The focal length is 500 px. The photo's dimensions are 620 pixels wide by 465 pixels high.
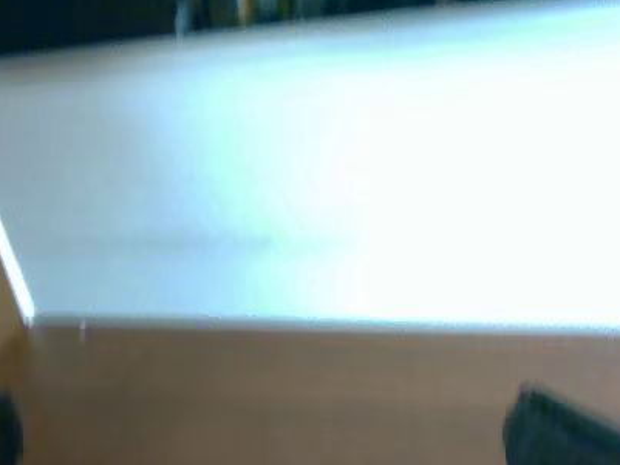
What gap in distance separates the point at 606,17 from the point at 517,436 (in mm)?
553

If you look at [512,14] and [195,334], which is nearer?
[512,14]

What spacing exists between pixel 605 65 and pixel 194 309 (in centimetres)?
58.9

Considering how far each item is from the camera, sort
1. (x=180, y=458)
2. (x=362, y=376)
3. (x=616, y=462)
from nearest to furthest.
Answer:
(x=616, y=462) → (x=180, y=458) → (x=362, y=376)

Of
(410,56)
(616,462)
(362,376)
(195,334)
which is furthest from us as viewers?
(195,334)

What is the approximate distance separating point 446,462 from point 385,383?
12.0 cm

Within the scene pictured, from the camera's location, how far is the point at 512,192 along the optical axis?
608mm

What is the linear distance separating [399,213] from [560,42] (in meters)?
0.246

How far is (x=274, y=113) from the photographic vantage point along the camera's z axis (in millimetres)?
594

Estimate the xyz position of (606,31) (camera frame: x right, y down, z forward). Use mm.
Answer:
(295, -200, 522)

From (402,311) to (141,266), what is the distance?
1.232 ft

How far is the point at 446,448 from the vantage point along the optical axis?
500 mm

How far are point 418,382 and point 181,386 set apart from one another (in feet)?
0.927

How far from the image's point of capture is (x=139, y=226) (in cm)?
68.3

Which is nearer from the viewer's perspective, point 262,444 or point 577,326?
point 262,444

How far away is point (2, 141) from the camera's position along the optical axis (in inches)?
25.56

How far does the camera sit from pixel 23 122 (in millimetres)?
634

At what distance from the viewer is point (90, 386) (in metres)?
0.613

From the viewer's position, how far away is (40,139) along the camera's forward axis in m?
0.643

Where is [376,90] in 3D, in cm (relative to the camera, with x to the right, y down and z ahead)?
(7.3, -15.9, 57.0)

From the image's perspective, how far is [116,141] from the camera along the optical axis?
63.2cm

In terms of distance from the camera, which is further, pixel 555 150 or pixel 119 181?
pixel 119 181

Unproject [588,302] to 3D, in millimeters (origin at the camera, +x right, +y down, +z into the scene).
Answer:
(351, 89, 660)
